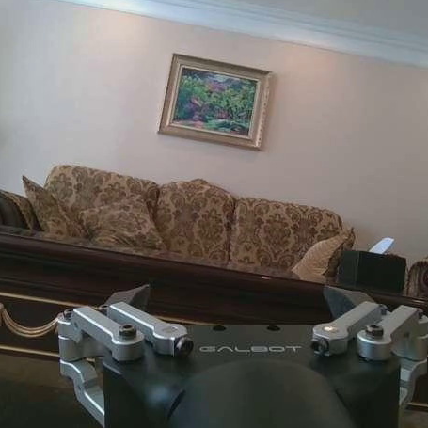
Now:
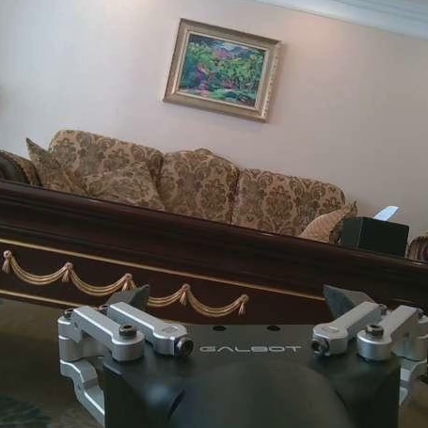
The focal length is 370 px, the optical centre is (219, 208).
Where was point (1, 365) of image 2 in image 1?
out of view
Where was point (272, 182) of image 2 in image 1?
[268, 209]
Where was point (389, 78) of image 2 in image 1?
[379, 103]
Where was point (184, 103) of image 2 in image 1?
[179, 134]
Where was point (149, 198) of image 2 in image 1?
[146, 230]
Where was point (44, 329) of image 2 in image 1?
[40, 373]
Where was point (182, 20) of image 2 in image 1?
[174, 55]
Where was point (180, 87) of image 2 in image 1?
[174, 119]
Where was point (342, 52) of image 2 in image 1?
[332, 80]
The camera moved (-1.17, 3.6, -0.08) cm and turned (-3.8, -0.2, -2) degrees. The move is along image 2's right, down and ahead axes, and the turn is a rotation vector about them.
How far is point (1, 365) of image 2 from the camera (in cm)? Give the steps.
Same point in image 1: out of view, so can't triangulate
Estimated depth: about 104.2 cm
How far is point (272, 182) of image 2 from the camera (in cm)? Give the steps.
Same point in image 1: (268, 209)
Lens distortion: small
Without the rotation = (268, 209) rotated by (3.8, 0.2, 2) degrees = (270, 186)
Parallax in y = 186 - 182 = 4 px, too small to triangulate
Estimated depth: about 254.8 cm
